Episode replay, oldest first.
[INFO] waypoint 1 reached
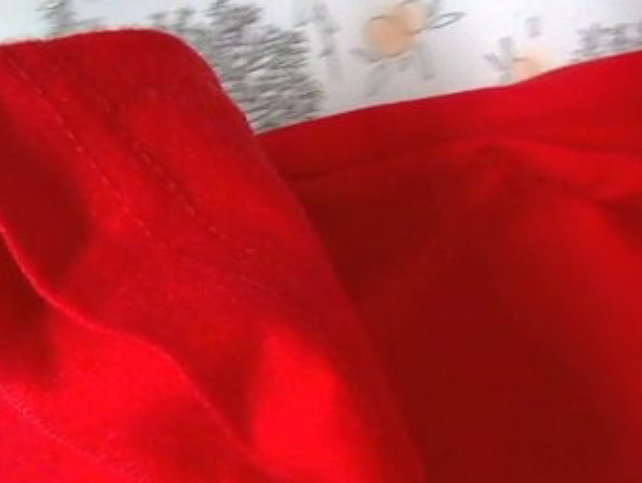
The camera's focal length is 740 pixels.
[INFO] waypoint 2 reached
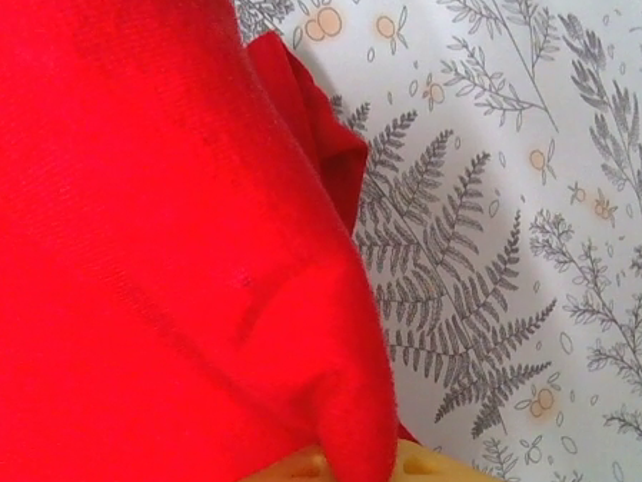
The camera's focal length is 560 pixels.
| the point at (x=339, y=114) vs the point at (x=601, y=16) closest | the point at (x=339, y=114) |
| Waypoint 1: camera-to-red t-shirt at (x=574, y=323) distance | 7.9 inches |
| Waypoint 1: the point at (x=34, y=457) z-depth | 7.3 inches |
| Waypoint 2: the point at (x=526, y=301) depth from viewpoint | 9.4 inches |
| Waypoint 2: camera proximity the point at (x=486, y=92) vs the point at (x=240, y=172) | the point at (x=240, y=172) |
